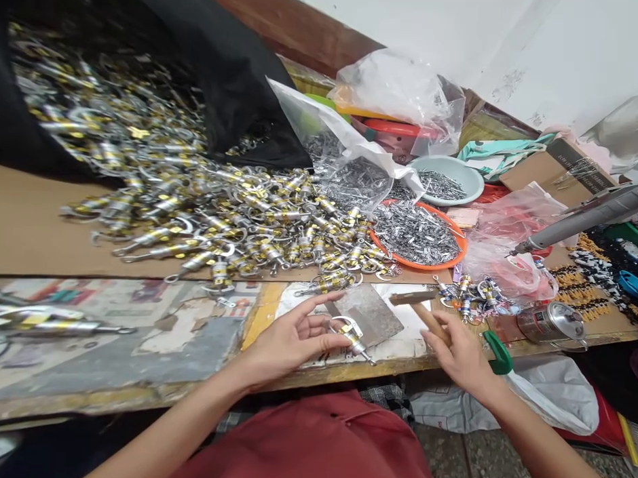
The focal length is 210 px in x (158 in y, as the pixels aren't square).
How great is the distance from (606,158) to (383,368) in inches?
33.33

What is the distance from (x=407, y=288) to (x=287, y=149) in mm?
420

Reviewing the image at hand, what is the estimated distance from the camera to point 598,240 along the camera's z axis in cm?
51.9

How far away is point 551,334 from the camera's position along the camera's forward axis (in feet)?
0.841

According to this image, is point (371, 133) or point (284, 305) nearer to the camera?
point (284, 305)

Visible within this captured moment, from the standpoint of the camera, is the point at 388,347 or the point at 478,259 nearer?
the point at 388,347

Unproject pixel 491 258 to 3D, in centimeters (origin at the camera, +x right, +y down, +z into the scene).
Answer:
(37.0, 6.0, 38.3)

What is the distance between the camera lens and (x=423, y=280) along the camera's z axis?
38.8 centimetres

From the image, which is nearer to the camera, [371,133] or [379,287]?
[379,287]

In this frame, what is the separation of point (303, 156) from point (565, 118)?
2.410 feet

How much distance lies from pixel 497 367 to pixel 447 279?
0.730ft

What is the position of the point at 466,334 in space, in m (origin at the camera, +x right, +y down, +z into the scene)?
(0.171, 0.162, 0.221)

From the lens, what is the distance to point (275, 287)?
1.262 feet

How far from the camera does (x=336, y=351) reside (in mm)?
316

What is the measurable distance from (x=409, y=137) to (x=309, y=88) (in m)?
0.346

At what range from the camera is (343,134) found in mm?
428

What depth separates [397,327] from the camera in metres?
0.283

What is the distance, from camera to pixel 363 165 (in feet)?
1.775

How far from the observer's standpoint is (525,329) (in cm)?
29.9

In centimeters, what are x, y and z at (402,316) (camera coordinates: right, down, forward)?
(13.4, 18.0, 35.3)

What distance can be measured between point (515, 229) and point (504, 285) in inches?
7.54
